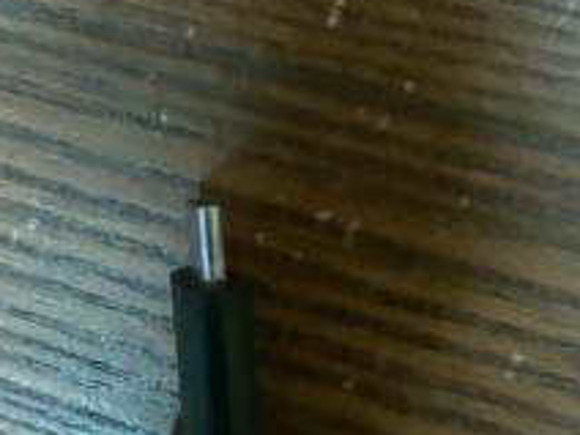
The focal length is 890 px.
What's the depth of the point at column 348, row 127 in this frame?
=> Approximately 3.4 inches.
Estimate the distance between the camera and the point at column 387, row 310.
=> Approximately 3.6 inches.
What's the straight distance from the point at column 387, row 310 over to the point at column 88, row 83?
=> Approximately 1.5 inches.
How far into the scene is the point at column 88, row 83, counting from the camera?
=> Approximately 3.5 inches.
